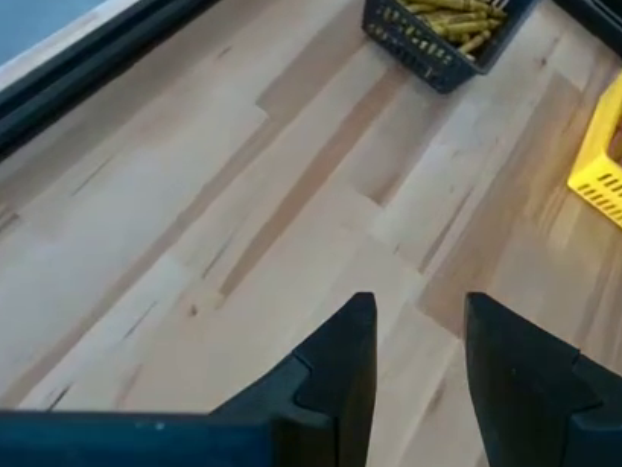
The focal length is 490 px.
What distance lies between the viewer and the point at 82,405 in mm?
255

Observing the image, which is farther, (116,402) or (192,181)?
(192,181)

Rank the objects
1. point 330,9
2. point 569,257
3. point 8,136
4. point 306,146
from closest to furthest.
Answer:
point 8,136, point 306,146, point 569,257, point 330,9

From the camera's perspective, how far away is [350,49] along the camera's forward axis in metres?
0.38

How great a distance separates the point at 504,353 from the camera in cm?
7.4

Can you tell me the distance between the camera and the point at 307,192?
0.33 m

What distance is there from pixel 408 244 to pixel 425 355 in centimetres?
7.5

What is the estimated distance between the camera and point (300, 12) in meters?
0.38

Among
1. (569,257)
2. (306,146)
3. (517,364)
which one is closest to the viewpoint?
(517,364)

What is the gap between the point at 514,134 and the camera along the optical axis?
39.4 cm

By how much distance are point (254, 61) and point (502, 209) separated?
21.2 cm

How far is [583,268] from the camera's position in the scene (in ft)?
1.18

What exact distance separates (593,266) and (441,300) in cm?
14.5

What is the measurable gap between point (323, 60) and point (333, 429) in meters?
0.35

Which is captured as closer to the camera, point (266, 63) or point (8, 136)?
point (8, 136)

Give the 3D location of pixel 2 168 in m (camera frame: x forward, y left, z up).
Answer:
(0.286, 0.163, 0.035)

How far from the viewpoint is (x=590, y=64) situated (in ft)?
1.50

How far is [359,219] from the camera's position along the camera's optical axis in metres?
0.33

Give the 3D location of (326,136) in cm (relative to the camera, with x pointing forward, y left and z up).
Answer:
(34.6, -1.1, 6.8)

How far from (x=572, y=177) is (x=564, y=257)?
68mm

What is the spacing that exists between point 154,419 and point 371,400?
2.33 inches

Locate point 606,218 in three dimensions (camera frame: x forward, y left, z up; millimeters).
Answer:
(386, -249, 13)

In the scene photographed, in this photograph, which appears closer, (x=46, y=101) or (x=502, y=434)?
(x=502, y=434)
